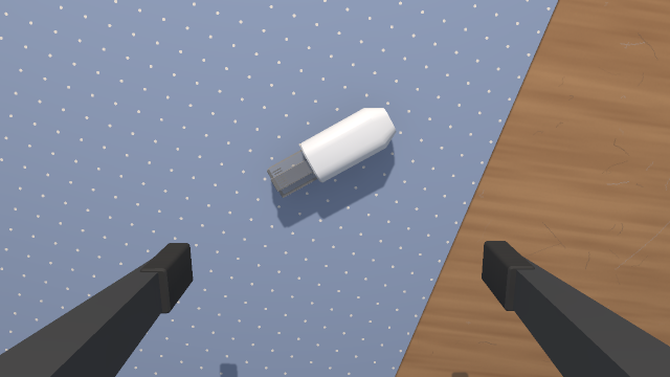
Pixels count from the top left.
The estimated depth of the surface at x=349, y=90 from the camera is 6 in.
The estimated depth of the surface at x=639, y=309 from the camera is 7 in.
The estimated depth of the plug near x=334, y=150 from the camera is 6 in.
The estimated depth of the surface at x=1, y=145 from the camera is 6 in.
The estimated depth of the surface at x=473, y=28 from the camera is 6 in.
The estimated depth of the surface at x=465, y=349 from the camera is 7 in.
